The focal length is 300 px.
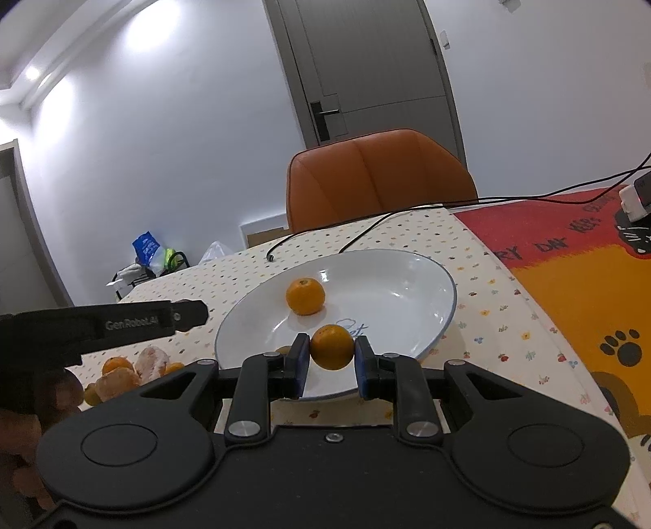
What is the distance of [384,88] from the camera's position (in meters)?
1.46

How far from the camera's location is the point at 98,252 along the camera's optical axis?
1928 mm

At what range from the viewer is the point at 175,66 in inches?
54.74

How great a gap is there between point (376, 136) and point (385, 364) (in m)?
0.76

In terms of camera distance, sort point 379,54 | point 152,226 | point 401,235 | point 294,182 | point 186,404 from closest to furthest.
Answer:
point 186,404 → point 401,235 → point 294,182 → point 379,54 → point 152,226

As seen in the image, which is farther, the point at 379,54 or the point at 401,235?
the point at 379,54

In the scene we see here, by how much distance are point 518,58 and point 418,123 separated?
2.754 feet

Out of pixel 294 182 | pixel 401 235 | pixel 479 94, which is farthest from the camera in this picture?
pixel 479 94

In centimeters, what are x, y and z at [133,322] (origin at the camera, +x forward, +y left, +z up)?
(11.1, 8.9, -2.3)

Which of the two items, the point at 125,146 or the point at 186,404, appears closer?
the point at 186,404

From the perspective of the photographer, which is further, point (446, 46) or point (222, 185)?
point (222, 185)

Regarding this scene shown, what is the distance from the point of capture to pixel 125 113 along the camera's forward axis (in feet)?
4.91

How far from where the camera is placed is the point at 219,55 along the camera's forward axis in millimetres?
1383

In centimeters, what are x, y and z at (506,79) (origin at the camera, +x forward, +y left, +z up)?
(86.6, -66.7, 73.6)

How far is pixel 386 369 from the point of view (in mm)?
97

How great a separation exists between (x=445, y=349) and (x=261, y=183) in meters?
1.69

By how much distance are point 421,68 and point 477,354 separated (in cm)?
173.7

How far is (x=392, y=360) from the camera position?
9.7cm

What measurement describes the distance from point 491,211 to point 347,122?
1.34 m

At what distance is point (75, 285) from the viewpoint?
2.05m

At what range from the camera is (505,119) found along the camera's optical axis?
1008mm

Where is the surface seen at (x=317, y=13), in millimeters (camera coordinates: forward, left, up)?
(1276, 101, 1467)

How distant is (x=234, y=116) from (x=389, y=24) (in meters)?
1.07
